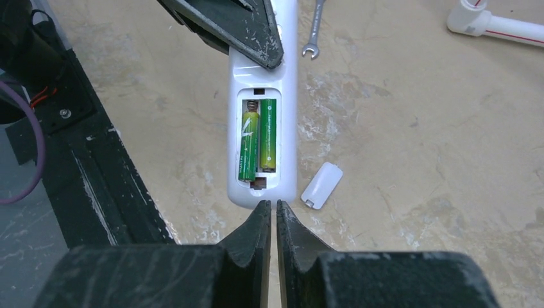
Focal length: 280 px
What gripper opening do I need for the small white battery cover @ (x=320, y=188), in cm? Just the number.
2.8

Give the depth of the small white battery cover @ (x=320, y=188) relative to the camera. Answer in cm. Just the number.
33.6

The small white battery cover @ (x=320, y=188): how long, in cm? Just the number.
6.2

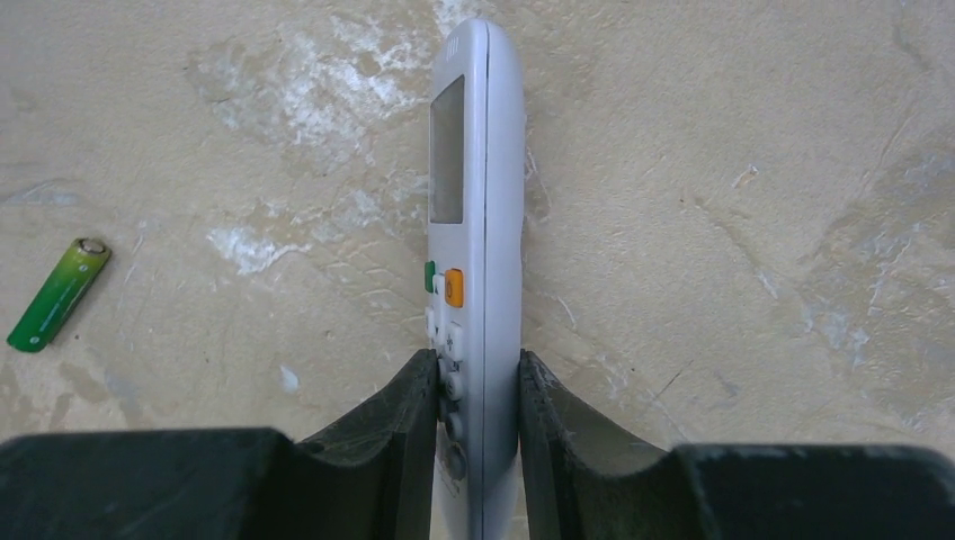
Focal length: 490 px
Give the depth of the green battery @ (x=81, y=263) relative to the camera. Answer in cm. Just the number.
15.7

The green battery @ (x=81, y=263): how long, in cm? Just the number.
4.5

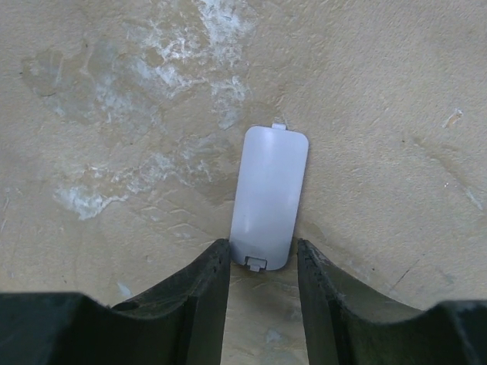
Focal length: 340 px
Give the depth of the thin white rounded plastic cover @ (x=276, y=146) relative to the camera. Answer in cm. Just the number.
14.1

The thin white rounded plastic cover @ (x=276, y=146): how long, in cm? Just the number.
6.5

